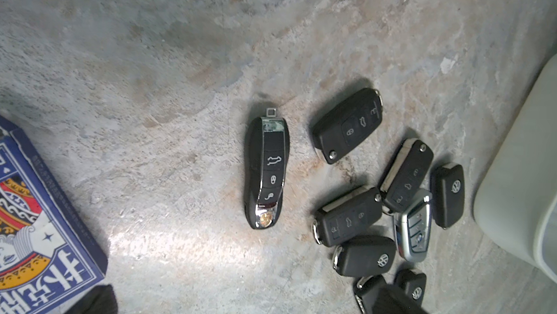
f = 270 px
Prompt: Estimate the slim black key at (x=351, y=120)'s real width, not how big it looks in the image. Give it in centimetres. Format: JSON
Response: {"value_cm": 3}

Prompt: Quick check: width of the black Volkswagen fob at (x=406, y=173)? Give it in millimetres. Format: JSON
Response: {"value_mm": 31}

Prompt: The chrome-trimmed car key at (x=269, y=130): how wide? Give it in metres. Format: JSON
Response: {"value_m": 0.03}

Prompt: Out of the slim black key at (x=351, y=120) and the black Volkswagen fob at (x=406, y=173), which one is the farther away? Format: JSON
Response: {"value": "black Volkswagen fob"}

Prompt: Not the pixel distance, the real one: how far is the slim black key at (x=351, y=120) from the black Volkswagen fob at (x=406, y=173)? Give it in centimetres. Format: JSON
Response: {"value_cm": 8}

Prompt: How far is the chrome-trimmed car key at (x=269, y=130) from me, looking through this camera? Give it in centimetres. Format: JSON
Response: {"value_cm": 18}

